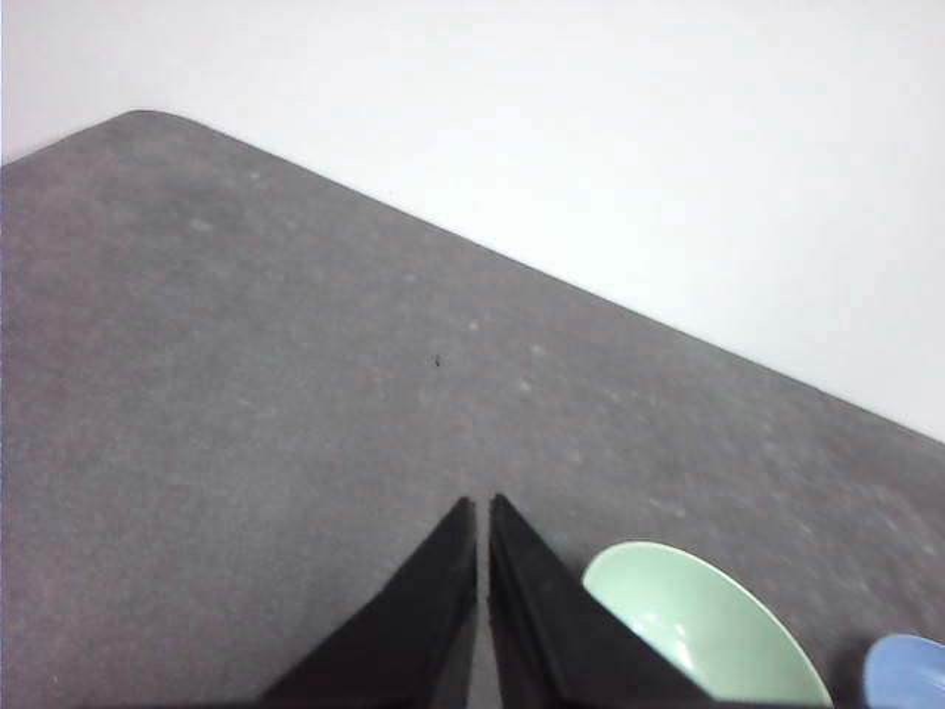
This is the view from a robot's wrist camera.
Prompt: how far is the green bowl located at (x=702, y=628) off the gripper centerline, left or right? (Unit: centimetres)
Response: right by 11.7

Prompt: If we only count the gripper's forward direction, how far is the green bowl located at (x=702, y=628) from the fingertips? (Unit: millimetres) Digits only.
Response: 184

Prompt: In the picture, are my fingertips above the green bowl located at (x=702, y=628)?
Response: yes

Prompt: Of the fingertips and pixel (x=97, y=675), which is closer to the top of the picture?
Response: the fingertips

